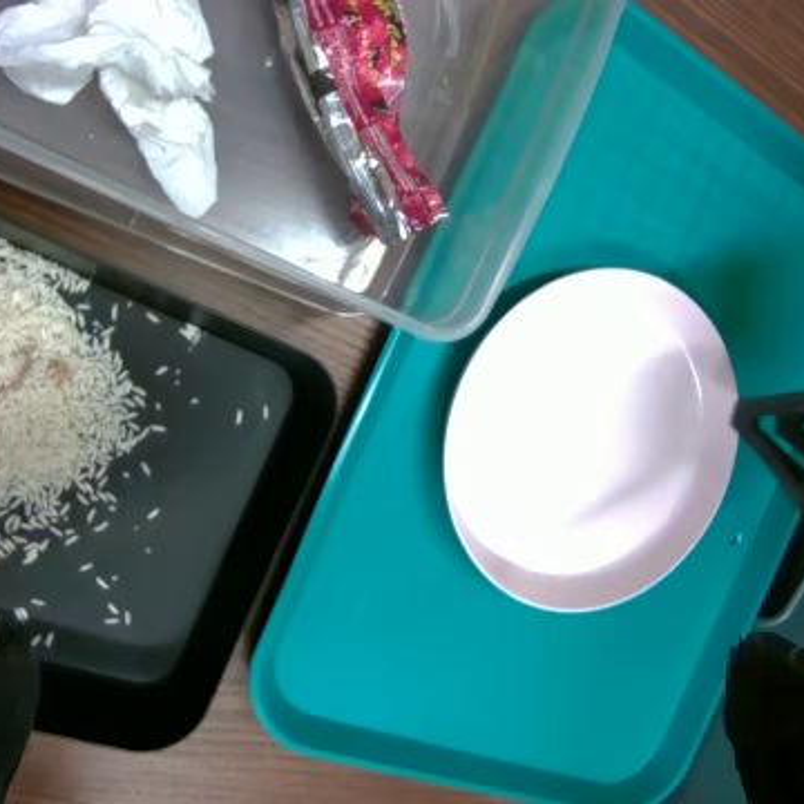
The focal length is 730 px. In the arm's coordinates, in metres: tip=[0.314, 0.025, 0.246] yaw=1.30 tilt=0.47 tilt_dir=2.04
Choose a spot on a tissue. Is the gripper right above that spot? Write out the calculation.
Tissue: pixel (56, 41)
Where the gripper would land: (187, 402)
Error right in the image ≈ -0.045 m
Error up in the image ≈ 0.136 m
Image right, in the arm's axes = (cos(yaw), sin(yaw)) = (cos(1.30), sin(1.30)) = (0.267, 0.964)
Image up, in the arm's axes = (-sin(yaw), cos(yaw)) = (-0.964, 0.267)
Move = error right × image right + error up × image up = -0.045 × (0.267, 0.964) + 0.136 × (-0.964, 0.267) = (-0.143, -0.007) m
Goal = tip + move = (0.314, 0.025) + (-0.143, -0.007) = (0.171, 0.018) m
Distance to move = √((-0.143)² + (-0.007)²) = 0.143 m
Lined up (within 0.02 m)? 0.143 ≥ 0.02, so no
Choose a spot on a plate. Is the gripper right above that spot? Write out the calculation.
Plate: pixel (592, 443)
Where the gripper would land: (187, 402)
Error right in the image ≈ 0.217 m
Error up in the image ≈ -0.032 m
Image right, in the arm's axes = (cos(yaw), sin(yaw)) = (cos(1.30), sin(1.30)) = (0.267, 0.964)
Image up, in the arm's axes = (-sin(yaw), cos(yaw)) = (-0.964, 0.267)
Move = error right × image right + error up × image up = 0.217 × (0.267, 0.964) + (-0.032) × (-0.964, 0.267) = (0.089, 0.201) m
Goal = tip + move = (0.314, 0.025) + (0.089, 0.201) = (0.403, 0.226) m
Distance to move = √(0.089² + 0.201²) = 0.220 m
Lined up (within 0.02 m)? 0.220 ≥ 0.02, so no
